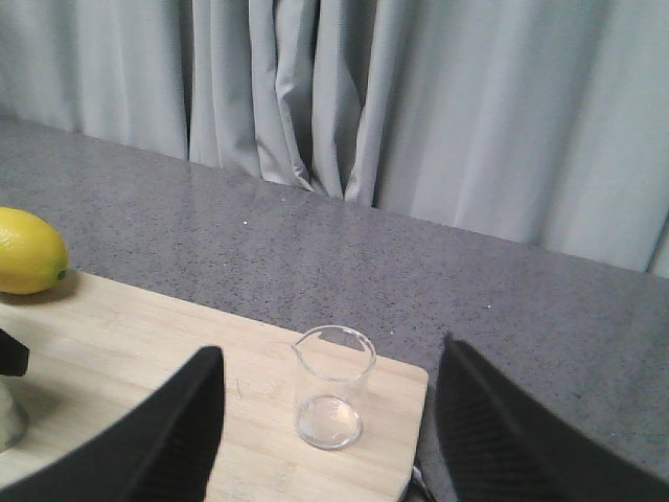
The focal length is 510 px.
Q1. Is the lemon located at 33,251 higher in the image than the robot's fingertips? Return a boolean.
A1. true

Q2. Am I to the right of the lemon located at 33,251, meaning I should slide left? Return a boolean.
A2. true

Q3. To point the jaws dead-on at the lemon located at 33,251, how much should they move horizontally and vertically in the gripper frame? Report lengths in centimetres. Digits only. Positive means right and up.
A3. (-22.5, -7.3)

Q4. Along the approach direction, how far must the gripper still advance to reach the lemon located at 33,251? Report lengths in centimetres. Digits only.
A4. 26.5

